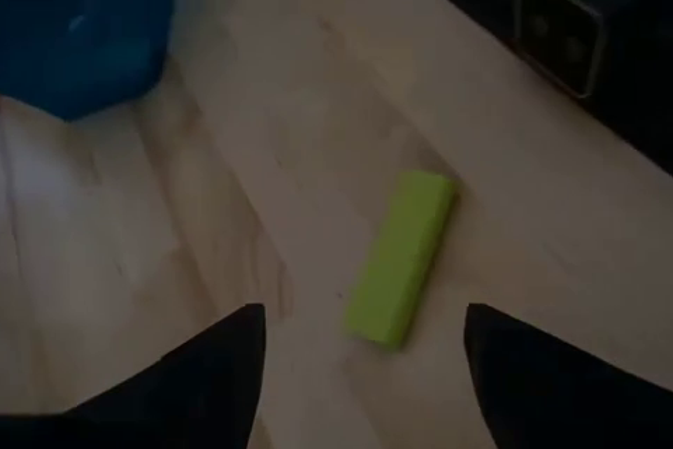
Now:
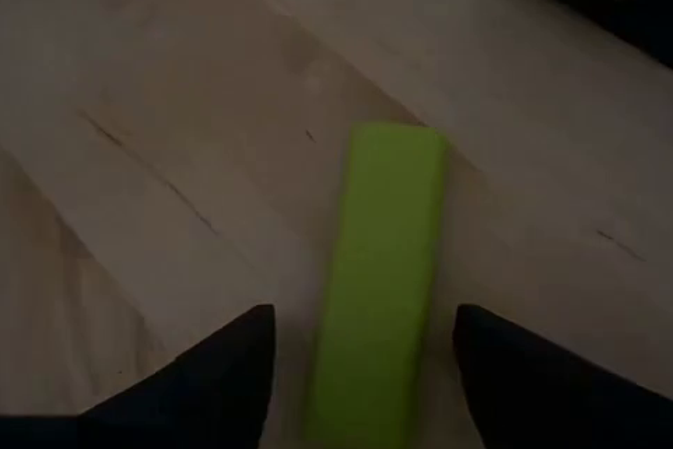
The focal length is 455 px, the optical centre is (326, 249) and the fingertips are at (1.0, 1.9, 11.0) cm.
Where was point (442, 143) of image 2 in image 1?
[448, 185]
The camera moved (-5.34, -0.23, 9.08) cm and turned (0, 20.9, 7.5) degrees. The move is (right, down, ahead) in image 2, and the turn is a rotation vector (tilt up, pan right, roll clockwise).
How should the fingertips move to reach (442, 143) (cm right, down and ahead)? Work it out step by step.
Same point in image 1: (448, 185)
Lens distortion: small
Without the rotation = (448, 185) rotated by (0, -20.9, -7.5) degrees = (270, 182)
Disparity in x = 270 − 442 = -172 px
Pixels from centre = 270 − 326 = -56 px
Depth = (focal length × move right − pixels from centre × move ahead) / disparity = (455 × (-5.34) − (-56) × 9.08) / (-172) = (-2429.7 − (-508.48)) / (-172) = -1921.22 / (-172) = 11.2 cm
Right of the camera = (x − centre x) × depth / focal length = (442 − 326) × 11.2 / 455 = 2.9 cm
Down from the camera = (y − centre y) × depth / focal length = (143 − 249) × 11.2 / 455 = -2.6 cm
Offset = (right, down, depth) − fingertips = (2.9, -2.6, 11.2) − (1.0, 1.9, 11.0) = (1.9, -4.5, 0.2) cm
Between the fingers? no
